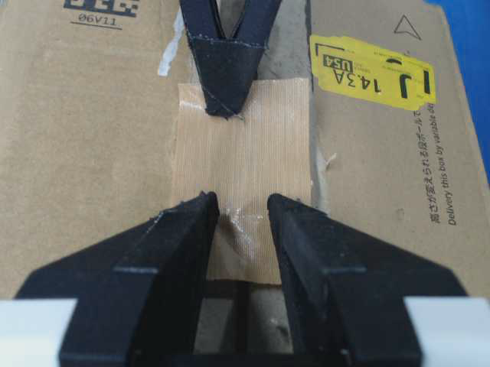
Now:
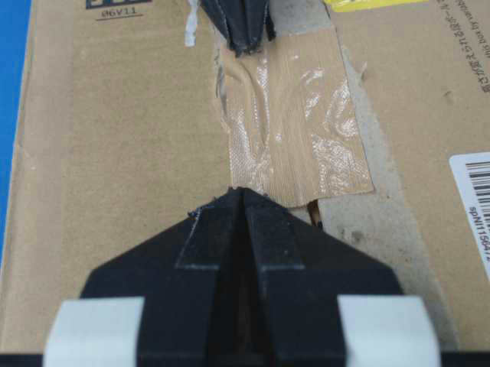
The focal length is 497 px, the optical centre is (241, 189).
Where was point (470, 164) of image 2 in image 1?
hidden
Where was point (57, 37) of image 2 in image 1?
[24, 30]
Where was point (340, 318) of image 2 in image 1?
on the gripper
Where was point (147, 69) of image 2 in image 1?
[110, 89]
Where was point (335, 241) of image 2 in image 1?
on the gripper
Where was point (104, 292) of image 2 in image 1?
on the gripper
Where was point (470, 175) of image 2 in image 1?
hidden
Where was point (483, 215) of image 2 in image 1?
hidden
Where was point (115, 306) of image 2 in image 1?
on the gripper
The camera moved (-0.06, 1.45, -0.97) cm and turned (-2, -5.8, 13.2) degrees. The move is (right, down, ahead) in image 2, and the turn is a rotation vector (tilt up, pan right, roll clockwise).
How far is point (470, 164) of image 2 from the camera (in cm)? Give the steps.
Same point in image 1: hidden, so can't triangulate
Depth by eye ≈ 17.5 cm
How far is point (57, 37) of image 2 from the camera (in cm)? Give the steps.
Same point in image 1: (24, 30)
Lens distortion: small
With the camera's turn undone = (24, 30) rotated by (2, 5.8, -13.2) degrees = (48, 64)
Parallax in y = 64 - 37 = 27 px
Pixels from centre = 64 - 189 = -125 px
Depth = (focal length × move down - pixels from centre × move ahead) / parallax = (497 × 1.45 - (-125) × (-0.97)) / 27 = (720.65 - 121.25) / 27 = 599.4 / 27 = 22.2 cm
